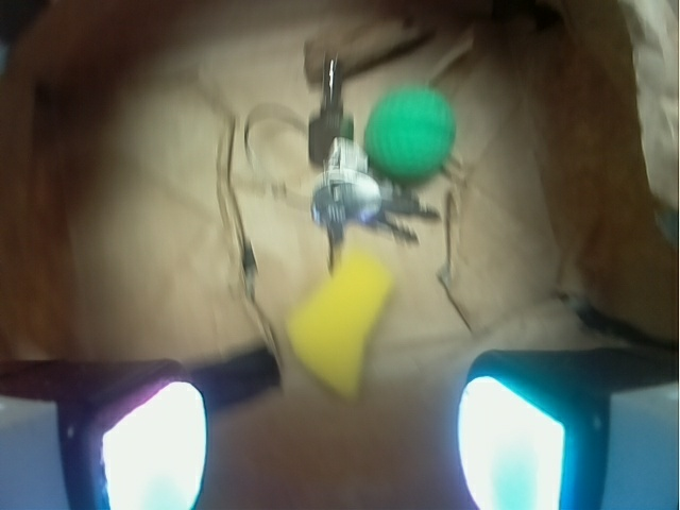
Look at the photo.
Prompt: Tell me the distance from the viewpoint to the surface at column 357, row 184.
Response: That's 17.8cm.

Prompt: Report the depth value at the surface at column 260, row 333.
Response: It's about 17.8cm away.

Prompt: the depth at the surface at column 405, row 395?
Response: I'd say 17.6cm.

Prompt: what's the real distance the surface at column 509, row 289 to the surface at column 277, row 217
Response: 12.4cm or so.

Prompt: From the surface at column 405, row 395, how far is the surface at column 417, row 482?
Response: Straight line: 4.6cm.

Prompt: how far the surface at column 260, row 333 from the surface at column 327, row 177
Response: Approximately 8.6cm.

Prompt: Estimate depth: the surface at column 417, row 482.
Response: 17.4cm.

